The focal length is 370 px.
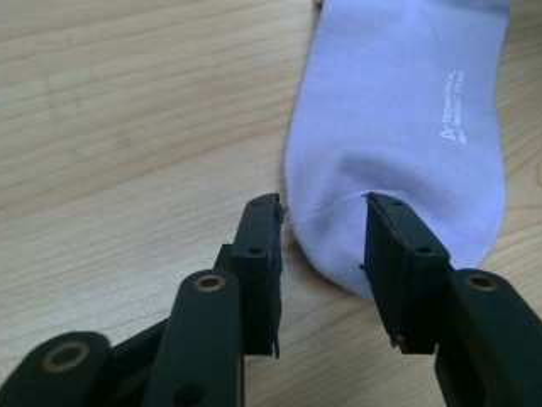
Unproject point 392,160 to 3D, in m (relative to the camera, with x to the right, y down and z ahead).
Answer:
(0.038, -0.014, 0.114)

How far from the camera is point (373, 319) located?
0.381 feet

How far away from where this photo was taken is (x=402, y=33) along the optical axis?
15.7cm

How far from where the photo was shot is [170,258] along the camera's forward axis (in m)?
0.12

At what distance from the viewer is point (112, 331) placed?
4.34 inches

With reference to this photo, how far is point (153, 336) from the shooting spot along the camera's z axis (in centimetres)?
6.7

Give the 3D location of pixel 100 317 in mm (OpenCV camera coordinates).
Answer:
(-51, 34, 112)

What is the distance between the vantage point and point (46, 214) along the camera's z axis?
4.82 inches

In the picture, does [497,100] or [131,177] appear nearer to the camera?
[131,177]

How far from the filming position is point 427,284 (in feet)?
0.23

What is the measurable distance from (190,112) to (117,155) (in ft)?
0.10

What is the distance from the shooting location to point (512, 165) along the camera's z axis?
5.63 inches

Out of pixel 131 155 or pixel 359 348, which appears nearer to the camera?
pixel 359 348

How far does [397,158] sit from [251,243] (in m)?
0.06

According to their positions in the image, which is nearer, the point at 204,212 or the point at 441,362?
the point at 441,362

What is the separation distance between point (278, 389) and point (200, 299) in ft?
0.19

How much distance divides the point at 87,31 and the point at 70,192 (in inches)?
2.85

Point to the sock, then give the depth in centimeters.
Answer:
(410, 109), 14.5 centimeters
